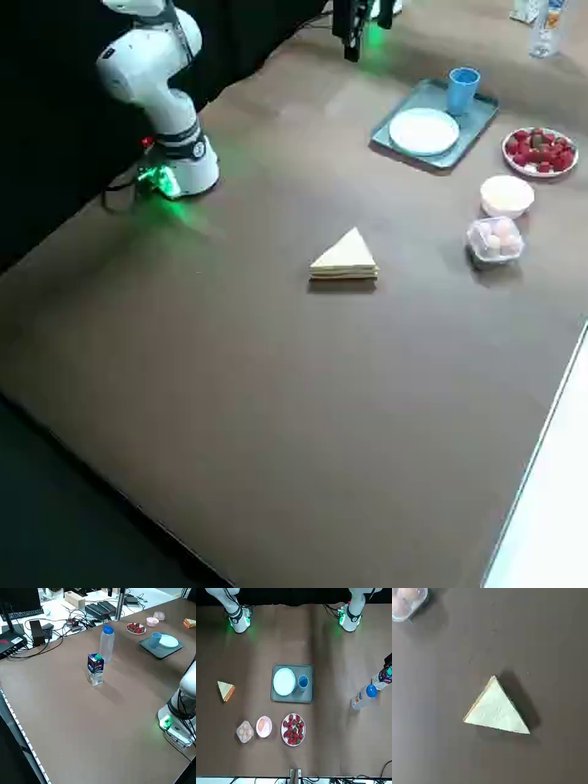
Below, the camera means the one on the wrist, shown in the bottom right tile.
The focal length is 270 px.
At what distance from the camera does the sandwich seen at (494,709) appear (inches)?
22.9 in

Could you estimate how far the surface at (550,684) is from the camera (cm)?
62.8 cm

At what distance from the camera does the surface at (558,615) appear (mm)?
617 mm

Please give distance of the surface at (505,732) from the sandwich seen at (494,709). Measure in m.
0.082 m

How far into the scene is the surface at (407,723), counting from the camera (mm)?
626 mm

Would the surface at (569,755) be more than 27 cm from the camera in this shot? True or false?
true

